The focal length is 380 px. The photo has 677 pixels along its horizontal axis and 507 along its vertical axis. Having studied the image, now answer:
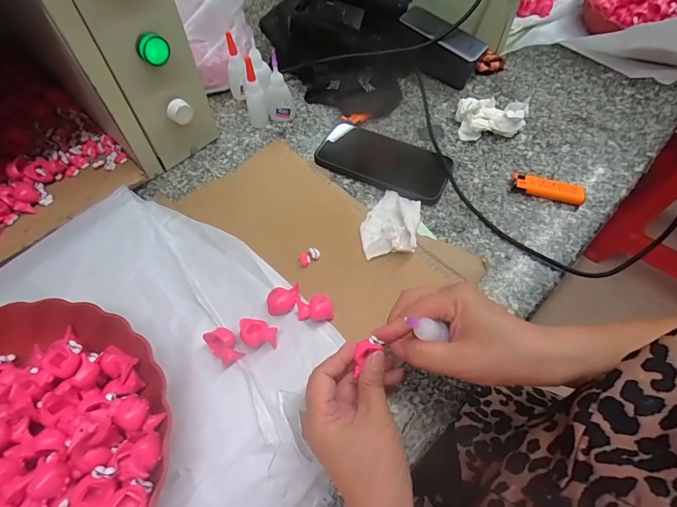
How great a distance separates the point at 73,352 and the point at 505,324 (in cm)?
32.6

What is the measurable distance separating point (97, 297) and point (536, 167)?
1.706 ft

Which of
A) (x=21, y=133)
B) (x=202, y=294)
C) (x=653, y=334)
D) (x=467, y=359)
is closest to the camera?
(x=467, y=359)

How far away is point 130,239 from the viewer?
395 millimetres

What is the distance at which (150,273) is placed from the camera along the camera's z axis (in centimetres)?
38.0

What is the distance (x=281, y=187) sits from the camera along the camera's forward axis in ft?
1.483

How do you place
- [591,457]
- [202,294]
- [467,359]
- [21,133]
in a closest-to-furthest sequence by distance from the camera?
[591,457] → [467,359] → [202,294] → [21,133]

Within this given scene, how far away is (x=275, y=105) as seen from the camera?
1.668 feet

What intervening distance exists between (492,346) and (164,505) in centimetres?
26.3

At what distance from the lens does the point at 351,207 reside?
17.37 inches

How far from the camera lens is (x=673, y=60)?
1.917ft

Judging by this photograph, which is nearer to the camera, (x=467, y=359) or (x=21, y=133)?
(x=467, y=359)

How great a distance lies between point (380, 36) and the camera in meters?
0.559

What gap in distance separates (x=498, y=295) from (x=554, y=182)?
0.556ft

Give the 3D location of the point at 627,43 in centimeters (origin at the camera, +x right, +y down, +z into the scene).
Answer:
(41.4, -30.2, 54.3)

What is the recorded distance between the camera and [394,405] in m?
0.327

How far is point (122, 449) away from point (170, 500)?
52mm

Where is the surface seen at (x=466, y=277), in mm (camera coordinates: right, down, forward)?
(133, 24, 393)

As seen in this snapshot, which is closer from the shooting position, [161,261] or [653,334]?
[653,334]

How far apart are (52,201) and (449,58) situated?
54.9cm

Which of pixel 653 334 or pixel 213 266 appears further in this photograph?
pixel 213 266

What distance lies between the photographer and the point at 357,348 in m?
0.304

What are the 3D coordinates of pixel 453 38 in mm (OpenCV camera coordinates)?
(165, -309, 543)
